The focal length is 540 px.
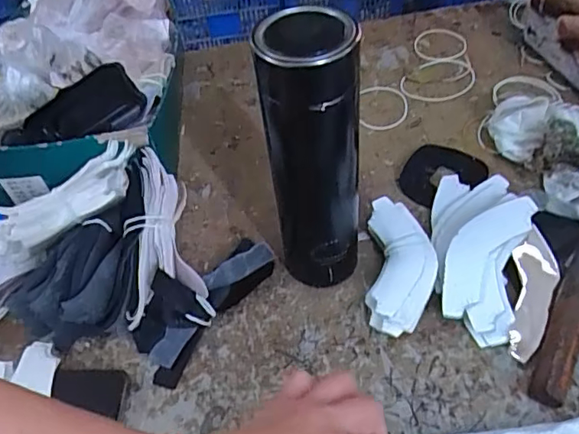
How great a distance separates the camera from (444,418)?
383mm

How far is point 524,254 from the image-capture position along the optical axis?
1.498 feet

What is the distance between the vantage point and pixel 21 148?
473mm

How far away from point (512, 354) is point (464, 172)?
19.0 cm

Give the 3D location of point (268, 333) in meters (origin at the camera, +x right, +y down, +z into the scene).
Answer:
(-0.017, 0.095, 0.441)

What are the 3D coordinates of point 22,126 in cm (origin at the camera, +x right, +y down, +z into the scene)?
(-24.3, -8.3, 49.1)

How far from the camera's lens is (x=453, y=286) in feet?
1.40

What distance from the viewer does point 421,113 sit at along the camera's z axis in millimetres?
598

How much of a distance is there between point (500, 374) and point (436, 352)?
4.8 centimetres

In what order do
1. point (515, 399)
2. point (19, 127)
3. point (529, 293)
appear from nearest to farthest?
1. point (515, 399)
2. point (529, 293)
3. point (19, 127)

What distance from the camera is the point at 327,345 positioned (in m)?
0.43

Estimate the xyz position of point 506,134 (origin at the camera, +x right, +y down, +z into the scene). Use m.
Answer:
(0.213, -0.081, 0.529)

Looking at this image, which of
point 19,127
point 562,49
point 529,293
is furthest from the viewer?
point 562,49

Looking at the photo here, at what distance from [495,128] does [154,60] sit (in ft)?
1.14

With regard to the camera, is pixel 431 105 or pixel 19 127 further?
pixel 431 105

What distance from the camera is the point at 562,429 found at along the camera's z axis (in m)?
0.36

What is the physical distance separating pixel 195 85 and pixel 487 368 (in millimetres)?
474

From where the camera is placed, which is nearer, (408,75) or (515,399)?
(515,399)

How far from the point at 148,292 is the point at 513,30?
564mm

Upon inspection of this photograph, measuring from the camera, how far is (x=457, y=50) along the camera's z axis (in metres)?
0.66

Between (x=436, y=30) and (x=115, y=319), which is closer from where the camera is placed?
(x=115, y=319)

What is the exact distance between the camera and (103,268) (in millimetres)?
415

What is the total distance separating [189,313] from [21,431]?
198 mm
